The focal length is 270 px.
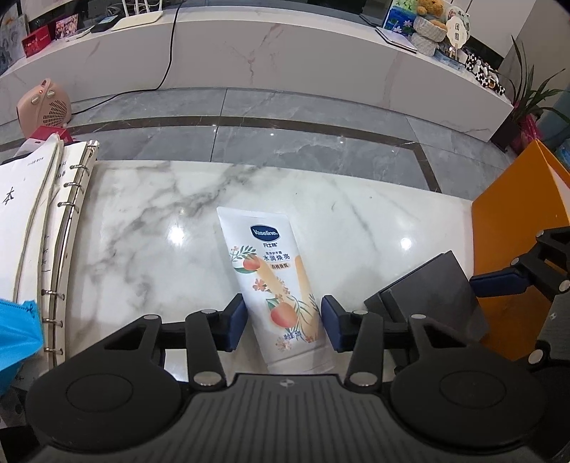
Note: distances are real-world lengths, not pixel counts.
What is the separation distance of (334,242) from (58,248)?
0.675ft

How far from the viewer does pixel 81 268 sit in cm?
15.7

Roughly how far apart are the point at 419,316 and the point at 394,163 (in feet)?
2.884

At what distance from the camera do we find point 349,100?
0.988 m

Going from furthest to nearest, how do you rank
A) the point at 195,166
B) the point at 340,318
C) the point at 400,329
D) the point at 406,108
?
the point at 406,108 → the point at 195,166 → the point at 340,318 → the point at 400,329

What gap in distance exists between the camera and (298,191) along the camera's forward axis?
0.217 m

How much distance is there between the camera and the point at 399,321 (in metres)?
0.147

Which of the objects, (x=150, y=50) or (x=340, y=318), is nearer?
(x=340, y=318)

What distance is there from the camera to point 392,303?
15.1 cm

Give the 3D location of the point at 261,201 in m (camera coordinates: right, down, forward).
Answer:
(-0.019, -0.029, 0.207)

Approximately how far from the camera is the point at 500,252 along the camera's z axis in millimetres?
176

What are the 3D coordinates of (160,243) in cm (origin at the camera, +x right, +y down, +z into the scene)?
(-9.1, 0.4, 17.8)

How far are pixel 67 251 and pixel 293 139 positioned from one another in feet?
2.545

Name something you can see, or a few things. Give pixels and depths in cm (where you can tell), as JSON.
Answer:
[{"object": "Vaseline tube", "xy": [274, 285], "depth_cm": 13.5}, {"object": "ring binder", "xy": [68, 228]}, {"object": "orange container", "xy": [509, 249], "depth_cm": 16.4}, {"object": "black box", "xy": [438, 292], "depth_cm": 15.4}]

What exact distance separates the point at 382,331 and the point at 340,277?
0.102 m

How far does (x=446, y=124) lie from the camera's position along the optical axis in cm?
106.1

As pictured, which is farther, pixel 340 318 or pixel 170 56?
pixel 170 56

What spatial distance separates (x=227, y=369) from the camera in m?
0.146
